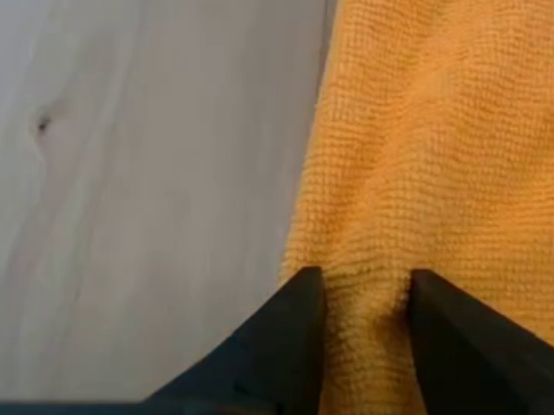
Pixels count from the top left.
**Question:** is the camera less than 1.8 inches away from the spot at column 412, row 335
**Answer:** No.

**Question:** Distance from the spot at column 61, row 166 to the spot at column 412, row 335?
**Answer:** It comes to 3.3 inches.

**Question:** How far is the spot at column 61, row 166 from where the picture was taken?
**Answer:** It's 4.7 inches away.

**Question:** Is the spot at column 435, row 198 more distant from the camera than 10 inches?
**Answer:** No.

**Question:** Quick one: depth of the spot at column 358, row 240?
**Answer:** It's about 4.2 inches away.

